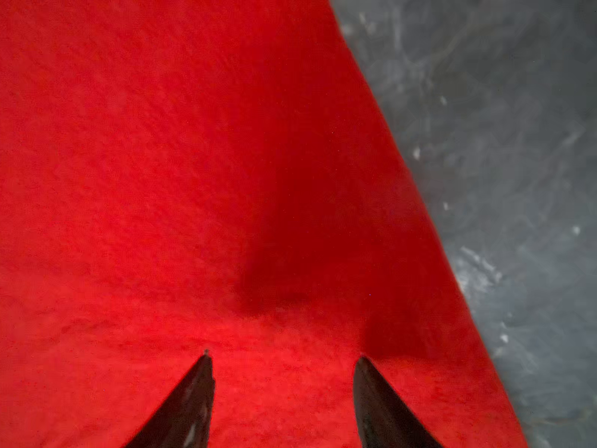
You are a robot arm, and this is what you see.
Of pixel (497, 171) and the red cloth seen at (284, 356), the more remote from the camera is the red cloth seen at (284, 356).
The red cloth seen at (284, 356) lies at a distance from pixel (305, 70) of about 10.9 centimetres.
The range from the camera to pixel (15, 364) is 14.4 centimetres.
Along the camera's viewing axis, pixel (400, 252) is 9.6 centimetres out.
